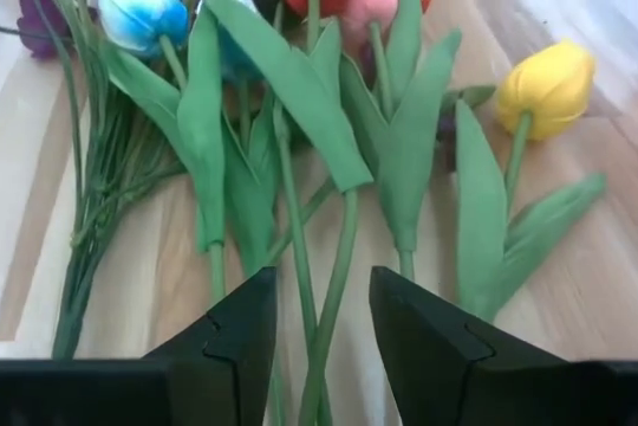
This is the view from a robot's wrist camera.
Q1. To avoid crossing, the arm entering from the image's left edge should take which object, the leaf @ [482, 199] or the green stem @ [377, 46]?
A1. the green stem

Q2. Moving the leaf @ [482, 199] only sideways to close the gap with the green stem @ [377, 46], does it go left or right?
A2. left

